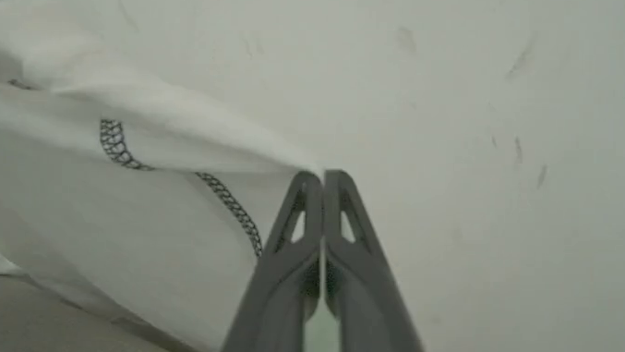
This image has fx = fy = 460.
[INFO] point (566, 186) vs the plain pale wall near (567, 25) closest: plain pale wall near (567, 25)
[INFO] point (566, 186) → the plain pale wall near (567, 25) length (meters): 0.101
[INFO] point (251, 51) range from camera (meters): 0.293
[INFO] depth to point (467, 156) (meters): 0.286
